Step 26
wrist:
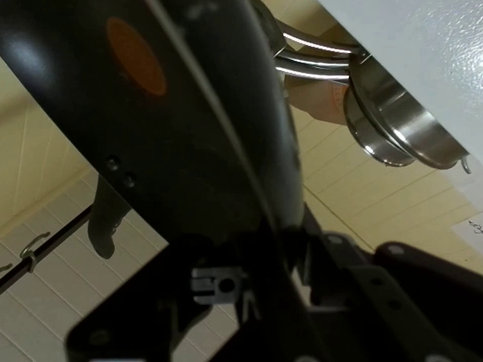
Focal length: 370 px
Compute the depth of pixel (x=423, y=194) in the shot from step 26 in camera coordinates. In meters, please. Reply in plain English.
The distance from the camera to pixel (x=423, y=194) in the shot from step 26 comes out to 1.42 m.
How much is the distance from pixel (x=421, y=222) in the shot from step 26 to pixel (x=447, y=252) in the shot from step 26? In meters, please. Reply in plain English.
The real-world distance between pixel (x=421, y=222) in the shot from step 26 and pixel (x=447, y=252) in the shot from step 26 is approximately 0.16 m.
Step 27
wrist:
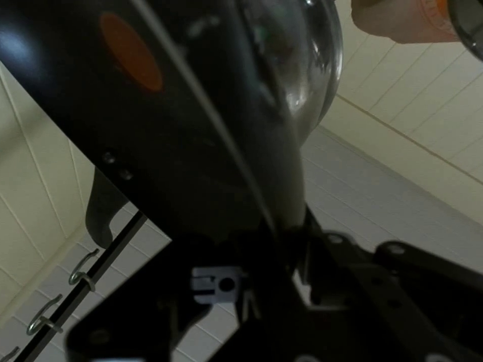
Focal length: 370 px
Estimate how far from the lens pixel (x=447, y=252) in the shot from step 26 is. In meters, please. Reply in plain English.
The depth of pixel (x=447, y=252) in the shot from step 26 is 1.52 m.
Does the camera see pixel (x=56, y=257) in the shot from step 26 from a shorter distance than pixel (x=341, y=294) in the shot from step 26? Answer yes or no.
no
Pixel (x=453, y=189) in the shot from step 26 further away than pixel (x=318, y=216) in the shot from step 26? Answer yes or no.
no
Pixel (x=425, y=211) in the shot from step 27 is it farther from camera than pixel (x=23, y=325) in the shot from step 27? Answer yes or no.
yes
